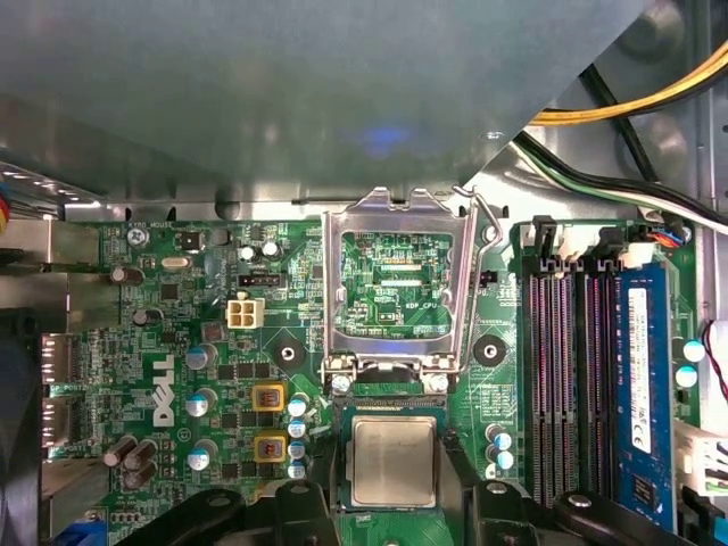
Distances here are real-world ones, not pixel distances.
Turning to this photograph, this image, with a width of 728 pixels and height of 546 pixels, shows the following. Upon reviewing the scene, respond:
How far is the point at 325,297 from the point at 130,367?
0.080m

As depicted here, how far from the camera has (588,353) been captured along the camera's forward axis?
0.164m

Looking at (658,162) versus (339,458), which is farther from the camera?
(658,162)

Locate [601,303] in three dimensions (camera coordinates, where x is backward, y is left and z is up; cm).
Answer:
(-16.4, -8.7, -0.9)

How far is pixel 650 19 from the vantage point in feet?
0.610

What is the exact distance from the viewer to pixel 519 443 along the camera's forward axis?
16.9 centimetres

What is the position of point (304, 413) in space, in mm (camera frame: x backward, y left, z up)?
(-165, 22, -50)

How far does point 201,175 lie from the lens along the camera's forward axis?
0.137 m

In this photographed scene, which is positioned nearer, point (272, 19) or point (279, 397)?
point (272, 19)

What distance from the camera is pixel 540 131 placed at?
0.595 feet

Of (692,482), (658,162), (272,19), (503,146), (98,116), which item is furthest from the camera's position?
(658,162)

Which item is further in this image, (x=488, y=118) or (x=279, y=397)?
(x=279, y=397)

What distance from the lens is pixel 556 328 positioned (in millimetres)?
166

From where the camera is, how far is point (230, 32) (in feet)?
0.202

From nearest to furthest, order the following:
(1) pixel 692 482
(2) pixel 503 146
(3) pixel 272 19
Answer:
(3) pixel 272 19, (2) pixel 503 146, (1) pixel 692 482

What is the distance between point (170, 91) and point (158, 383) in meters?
0.121

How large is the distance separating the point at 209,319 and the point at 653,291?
154 millimetres

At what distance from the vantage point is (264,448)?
159mm

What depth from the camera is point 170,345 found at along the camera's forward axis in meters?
0.167

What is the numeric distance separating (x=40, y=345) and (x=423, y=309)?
119 millimetres

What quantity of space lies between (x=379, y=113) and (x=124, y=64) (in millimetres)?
46

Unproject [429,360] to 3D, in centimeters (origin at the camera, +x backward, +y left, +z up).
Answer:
(-16.4, -2.4, -3.0)
